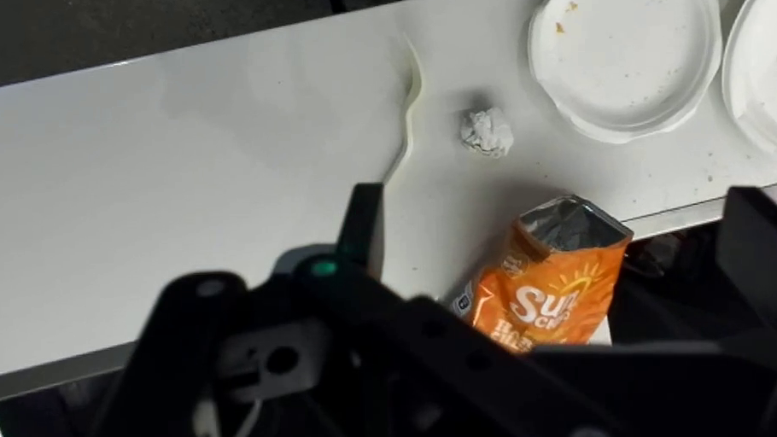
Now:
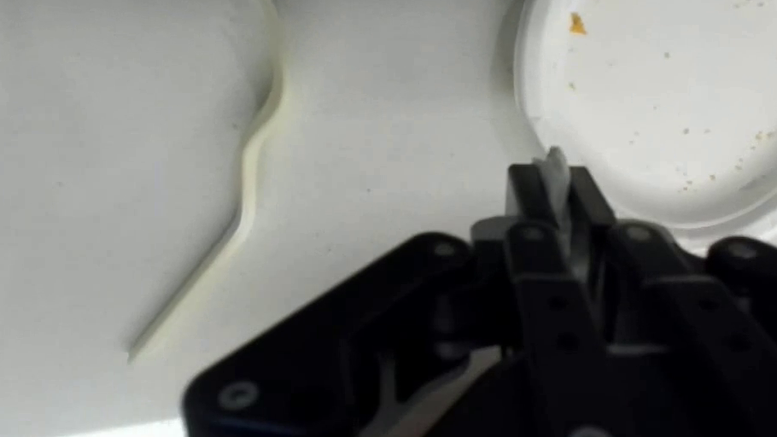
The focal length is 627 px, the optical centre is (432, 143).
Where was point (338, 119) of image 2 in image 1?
[445, 93]
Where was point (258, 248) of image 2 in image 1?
[415, 159]
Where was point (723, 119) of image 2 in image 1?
[647, 66]
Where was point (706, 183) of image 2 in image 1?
[641, 101]
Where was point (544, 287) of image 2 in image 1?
on the gripper
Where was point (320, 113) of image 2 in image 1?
[437, 91]
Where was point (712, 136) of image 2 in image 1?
[642, 76]
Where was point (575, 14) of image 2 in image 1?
[558, 23]
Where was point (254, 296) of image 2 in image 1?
[416, 182]
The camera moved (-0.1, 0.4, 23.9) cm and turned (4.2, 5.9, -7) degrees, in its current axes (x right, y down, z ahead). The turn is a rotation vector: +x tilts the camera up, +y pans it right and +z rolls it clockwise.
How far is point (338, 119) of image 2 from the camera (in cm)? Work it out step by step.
In image 1: (445, 93)
Lens distortion: small
With the camera's turn undone = (445, 93) rotated by (-4.2, -5.9, 7) degrees = (384, 137)
Shift in x = 384 - 338 = 46 px
Pixels from centre = 384 - 432 = -48 px
Depth = (focal length · move right - pixels from centre · move ahead) / shift = (627 · (-0.1) - (-48) · 23.9) / 46 = (-62.7 - (-1147.2)) / 46 = 1084.5 / 46 = 23.6 cm
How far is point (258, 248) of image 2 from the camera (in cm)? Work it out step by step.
In image 1: (415, 159)
Lens distortion: small
With the camera's turn undone = (415, 159) rotated by (-4.2, -5.9, 7) degrees = (345, 199)
Shift in x = 345 - 258 = 87 px
Pixels from centre = 345 - 432 = -87 px
Depth = (focal length · move right - pixels from centre · move ahead) / shift = (627 · (-0.1) - (-87) · 23.9) / 87 = (-62.7 - (-2079.3)) / 87 = 2016.6 / 87 = 23.2 cm
